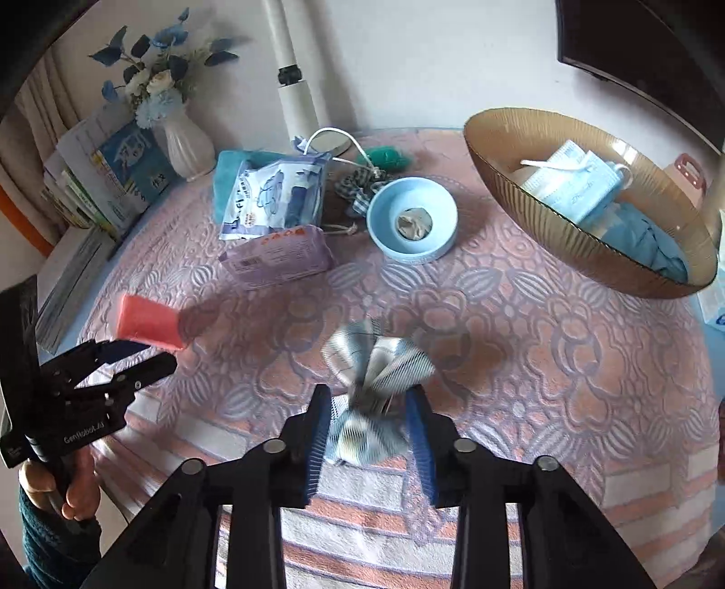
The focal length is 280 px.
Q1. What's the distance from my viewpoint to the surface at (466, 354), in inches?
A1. 6.4 in

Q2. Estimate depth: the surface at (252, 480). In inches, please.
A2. 2.4 in

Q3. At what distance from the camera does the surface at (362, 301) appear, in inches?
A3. 7.7 in

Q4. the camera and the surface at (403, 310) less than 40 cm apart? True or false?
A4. True

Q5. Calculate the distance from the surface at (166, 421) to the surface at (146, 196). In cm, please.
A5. 56.4 cm

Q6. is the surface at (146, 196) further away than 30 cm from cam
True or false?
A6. True

